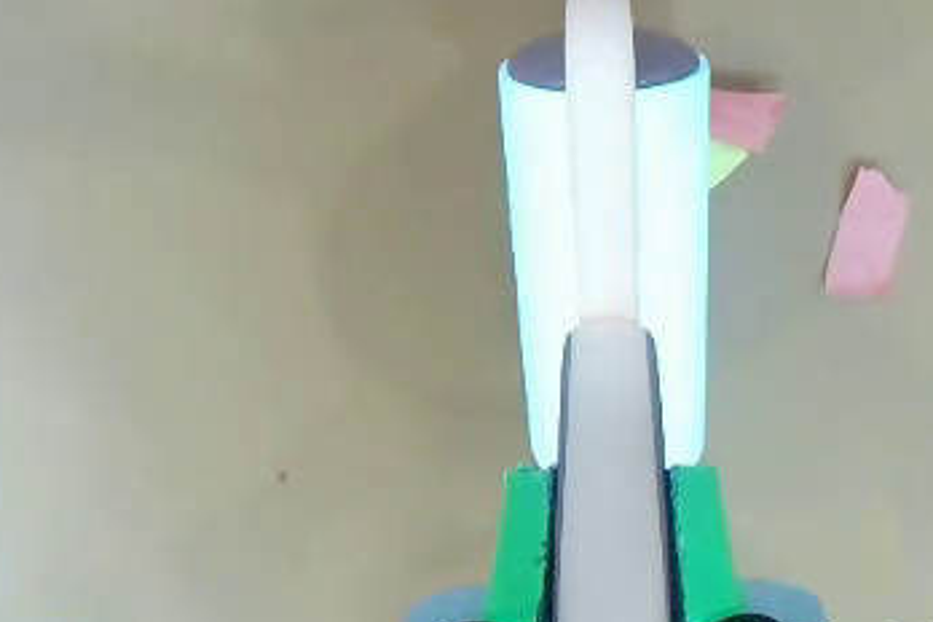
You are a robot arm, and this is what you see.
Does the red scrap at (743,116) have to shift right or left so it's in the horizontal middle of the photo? left
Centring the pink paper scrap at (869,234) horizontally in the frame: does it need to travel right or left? left
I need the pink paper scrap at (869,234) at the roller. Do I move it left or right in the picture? left
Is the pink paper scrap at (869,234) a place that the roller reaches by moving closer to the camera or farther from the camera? farther
